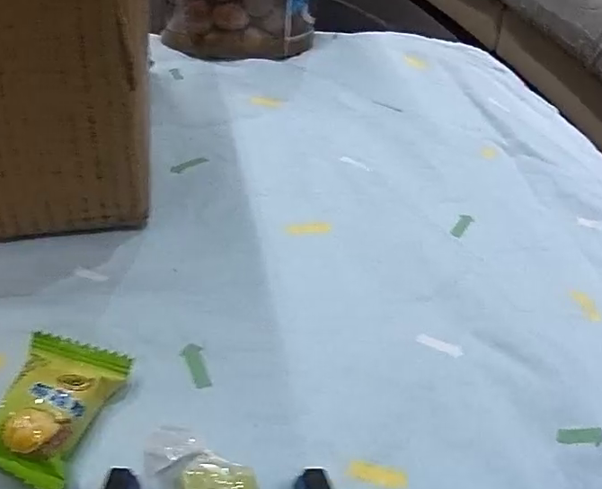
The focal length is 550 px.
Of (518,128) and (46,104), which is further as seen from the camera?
(518,128)

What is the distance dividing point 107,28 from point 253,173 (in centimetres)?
9.5

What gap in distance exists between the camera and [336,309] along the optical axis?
16.7 cm

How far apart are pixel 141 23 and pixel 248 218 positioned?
78 mm

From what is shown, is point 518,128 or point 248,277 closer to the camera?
point 248,277

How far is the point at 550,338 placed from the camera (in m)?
0.169

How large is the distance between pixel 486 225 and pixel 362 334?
82mm

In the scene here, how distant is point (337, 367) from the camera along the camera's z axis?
0.494 feet

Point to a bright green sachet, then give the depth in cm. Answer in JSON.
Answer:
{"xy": [51, 410], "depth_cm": 11.4}

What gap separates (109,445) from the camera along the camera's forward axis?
0.123 metres

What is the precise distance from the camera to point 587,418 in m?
0.146

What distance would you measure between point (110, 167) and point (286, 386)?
8.6 cm

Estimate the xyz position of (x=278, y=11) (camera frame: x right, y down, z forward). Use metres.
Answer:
(-0.008, -0.133, 0.297)

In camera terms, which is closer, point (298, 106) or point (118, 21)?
point (118, 21)

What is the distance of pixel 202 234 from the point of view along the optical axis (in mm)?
187

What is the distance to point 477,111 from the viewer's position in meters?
0.289

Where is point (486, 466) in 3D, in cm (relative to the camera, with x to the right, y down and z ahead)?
(5.0, 5.5, 13.1)

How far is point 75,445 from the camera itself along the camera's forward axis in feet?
0.395
